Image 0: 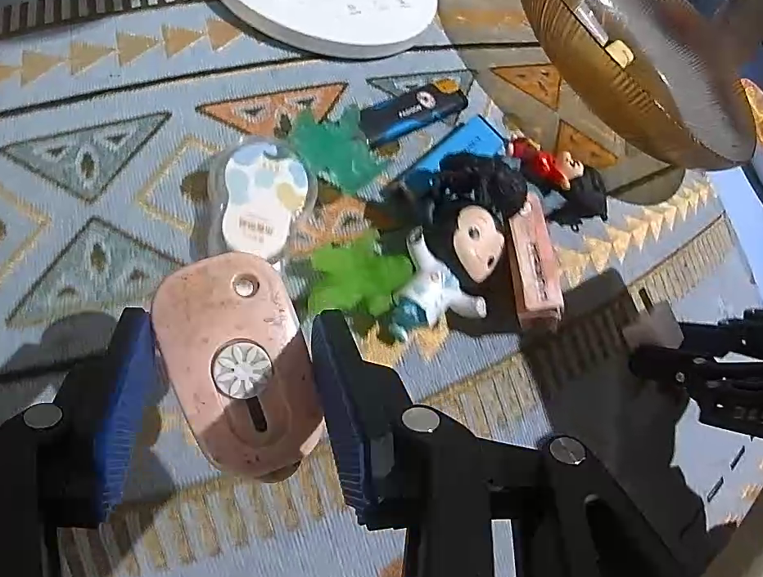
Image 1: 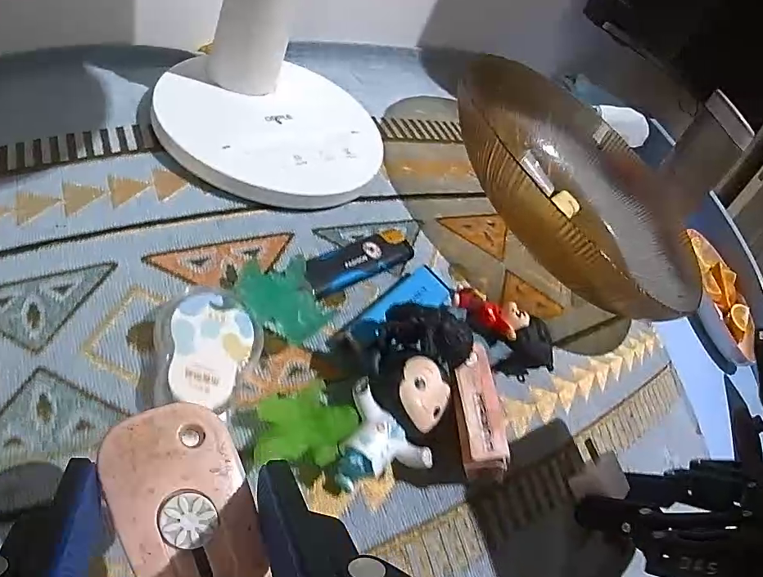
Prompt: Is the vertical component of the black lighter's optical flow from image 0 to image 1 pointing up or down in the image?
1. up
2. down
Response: 2

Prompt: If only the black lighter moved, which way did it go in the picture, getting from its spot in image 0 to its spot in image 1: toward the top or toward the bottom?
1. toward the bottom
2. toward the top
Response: 1

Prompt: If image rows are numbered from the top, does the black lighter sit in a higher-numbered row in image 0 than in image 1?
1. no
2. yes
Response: 1

